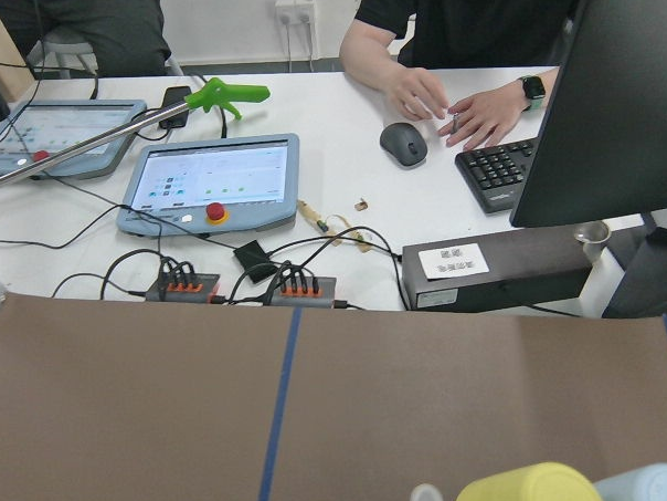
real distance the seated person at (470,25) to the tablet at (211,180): 25.8 inches
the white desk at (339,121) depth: 39.3 inches
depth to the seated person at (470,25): 42.8 inches
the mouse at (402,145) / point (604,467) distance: 23.1 inches
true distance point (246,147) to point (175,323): 16.6 inches
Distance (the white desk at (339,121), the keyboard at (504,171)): 13.2 inches
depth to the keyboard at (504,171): 33.1 inches
